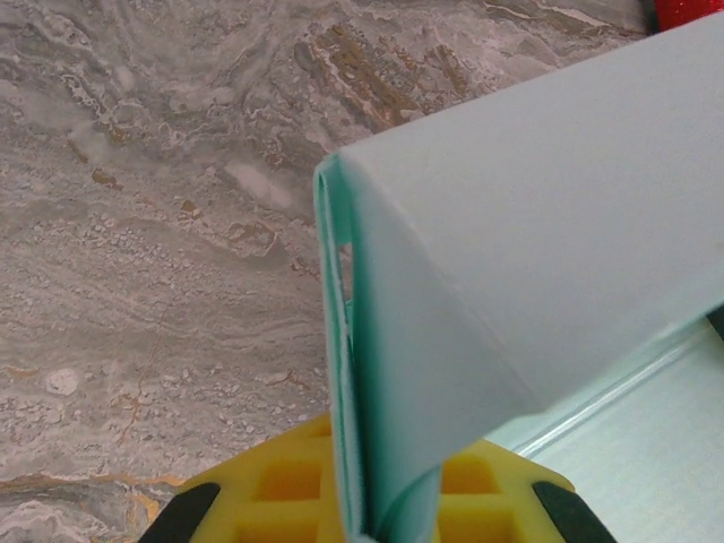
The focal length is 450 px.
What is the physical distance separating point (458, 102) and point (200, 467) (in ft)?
0.770

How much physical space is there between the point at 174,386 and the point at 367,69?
0.604 ft

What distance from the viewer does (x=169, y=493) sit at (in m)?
0.184

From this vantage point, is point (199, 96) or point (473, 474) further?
point (199, 96)

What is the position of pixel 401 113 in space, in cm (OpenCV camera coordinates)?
(1.8, -8.7, 24.4)

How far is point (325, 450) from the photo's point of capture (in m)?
0.072

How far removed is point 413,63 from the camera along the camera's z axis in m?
0.250

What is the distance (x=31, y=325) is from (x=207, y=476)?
0.148m

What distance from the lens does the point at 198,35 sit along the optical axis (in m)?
0.202

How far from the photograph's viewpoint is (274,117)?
21.4 centimetres

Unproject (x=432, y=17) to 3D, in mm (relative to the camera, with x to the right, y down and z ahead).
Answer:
(38, -149, 258)

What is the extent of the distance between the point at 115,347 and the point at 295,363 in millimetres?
76

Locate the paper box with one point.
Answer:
(543,227)

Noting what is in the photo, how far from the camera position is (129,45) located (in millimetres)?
189

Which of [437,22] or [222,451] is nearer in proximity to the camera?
[222,451]

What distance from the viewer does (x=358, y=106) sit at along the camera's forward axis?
23.3cm

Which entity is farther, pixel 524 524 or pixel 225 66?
pixel 225 66

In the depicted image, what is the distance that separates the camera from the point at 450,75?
261 mm
